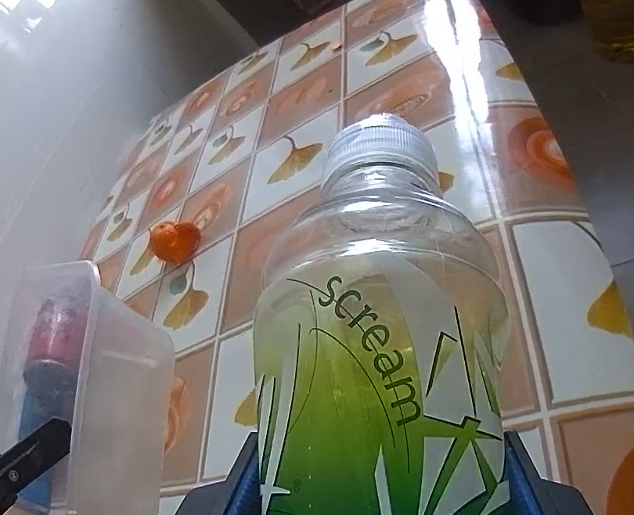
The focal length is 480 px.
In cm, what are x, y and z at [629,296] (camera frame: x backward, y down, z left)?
(-57.0, 4.2, -43.3)

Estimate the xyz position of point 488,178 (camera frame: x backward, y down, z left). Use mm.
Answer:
(-236, -43, -86)

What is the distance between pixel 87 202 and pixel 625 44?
1065 millimetres

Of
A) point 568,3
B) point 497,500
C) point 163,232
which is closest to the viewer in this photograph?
point 497,500

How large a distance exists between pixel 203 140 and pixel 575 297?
468 millimetres

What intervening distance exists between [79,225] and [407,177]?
0.698 metres

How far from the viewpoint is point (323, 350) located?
0.321ft

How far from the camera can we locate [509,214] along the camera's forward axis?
0.708 ft

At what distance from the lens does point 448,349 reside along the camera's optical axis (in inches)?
3.75

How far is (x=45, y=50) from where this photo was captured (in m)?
0.714

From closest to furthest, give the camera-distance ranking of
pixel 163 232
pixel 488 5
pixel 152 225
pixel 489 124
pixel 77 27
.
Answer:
pixel 489 124
pixel 163 232
pixel 152 225
pixel 77 27
pixel 488 5

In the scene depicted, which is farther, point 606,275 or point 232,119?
point 232,119

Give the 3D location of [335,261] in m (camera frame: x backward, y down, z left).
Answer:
(-0.107, 0.001, -0.004)

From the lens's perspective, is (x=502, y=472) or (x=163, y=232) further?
(x=163, y=232)

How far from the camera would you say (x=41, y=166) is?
2.193ft

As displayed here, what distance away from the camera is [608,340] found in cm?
16.0

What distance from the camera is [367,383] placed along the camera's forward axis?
9.2 centimetres

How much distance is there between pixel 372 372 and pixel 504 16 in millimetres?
1342

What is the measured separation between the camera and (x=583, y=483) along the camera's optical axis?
0.430 feet

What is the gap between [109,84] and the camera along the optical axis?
83.0 cm

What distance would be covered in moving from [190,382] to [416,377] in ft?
0.786

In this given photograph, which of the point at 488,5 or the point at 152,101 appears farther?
the point at 488,5
